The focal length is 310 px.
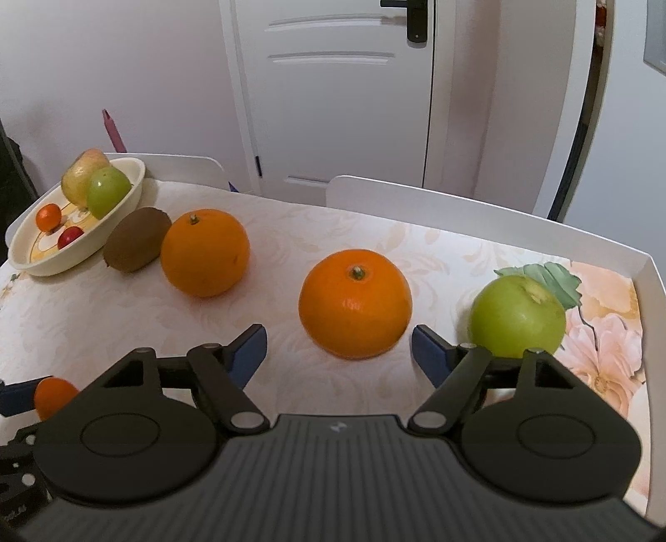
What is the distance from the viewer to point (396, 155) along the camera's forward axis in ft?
3.686

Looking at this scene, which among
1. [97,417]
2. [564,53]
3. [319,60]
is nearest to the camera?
[97,417]

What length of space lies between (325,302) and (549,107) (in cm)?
27.7

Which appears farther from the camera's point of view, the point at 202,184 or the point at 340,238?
the point at 202,184

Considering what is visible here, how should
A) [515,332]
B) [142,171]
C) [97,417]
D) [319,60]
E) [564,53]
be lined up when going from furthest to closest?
[319,60]
[142,171]
[564,53]
[515,332]
[97,417]

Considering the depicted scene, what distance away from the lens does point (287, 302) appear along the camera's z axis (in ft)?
0.633

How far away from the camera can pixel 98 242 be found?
0.742 ft

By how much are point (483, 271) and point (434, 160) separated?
981 mm

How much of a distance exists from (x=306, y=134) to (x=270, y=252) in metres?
1.109

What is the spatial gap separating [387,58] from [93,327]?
1.066m

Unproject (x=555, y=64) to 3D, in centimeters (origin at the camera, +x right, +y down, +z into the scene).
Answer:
(20.3, -18.1, 19.1)

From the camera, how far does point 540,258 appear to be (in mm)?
197

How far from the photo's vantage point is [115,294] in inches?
7.87

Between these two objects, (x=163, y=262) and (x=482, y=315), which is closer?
(x=482, y=315)

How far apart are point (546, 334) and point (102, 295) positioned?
0.989 ft

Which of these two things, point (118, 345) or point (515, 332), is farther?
point (118, 345)

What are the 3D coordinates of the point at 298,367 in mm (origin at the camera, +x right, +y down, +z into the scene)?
(-21, 58, 160)

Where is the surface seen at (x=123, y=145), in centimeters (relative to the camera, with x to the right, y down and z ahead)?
(-42.9, -22.8, 48.4)

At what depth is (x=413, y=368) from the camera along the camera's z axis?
0.156 metres

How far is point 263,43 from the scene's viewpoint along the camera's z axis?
0.976m

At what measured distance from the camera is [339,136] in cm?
116.0

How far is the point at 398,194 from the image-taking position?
0.726 feet

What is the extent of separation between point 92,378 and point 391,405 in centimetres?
19.0
